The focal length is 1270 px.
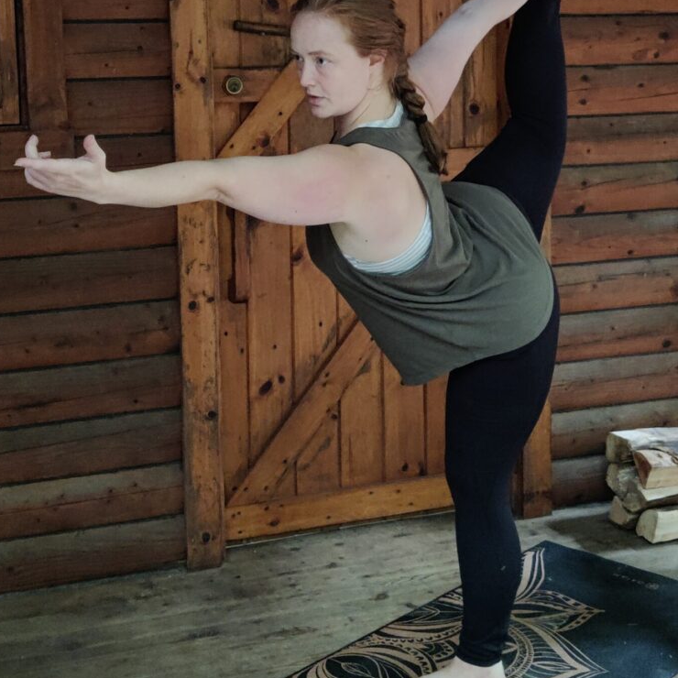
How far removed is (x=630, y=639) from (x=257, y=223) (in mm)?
1712

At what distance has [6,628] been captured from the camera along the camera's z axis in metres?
3.76

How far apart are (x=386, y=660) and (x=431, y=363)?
1035 millimetres

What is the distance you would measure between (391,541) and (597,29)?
1874mm

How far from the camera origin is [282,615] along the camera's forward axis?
149 inches

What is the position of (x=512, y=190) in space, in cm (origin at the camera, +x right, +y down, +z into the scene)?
(40, -34, 287)

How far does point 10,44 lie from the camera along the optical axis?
3684mm

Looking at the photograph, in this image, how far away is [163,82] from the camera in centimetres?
383

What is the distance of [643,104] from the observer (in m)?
4.40

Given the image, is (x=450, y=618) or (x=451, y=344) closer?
(x=451, y=344)

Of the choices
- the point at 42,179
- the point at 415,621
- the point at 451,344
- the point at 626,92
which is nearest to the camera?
the point at 42,179

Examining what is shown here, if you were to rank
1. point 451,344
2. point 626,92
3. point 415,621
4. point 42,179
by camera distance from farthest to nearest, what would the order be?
1. point 626,92
2. point 415,621
3. point 451,344
4. point 42,179

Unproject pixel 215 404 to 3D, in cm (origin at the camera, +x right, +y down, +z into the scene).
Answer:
(-39, 21, 405)

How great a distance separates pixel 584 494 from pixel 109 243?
6.35 feet

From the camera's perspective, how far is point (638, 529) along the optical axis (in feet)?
14.0

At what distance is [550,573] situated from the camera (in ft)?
13.1

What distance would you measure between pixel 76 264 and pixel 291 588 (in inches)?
47.0

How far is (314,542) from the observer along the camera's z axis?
4301mm

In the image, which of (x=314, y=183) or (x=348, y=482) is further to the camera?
(x=348, y=482)

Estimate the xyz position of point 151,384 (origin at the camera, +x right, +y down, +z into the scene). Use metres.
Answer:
(-0.59, 0.14, 4.02)

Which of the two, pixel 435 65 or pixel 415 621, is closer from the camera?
pixel 435 65

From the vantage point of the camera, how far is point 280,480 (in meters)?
4.31

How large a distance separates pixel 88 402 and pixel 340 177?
1838 mm
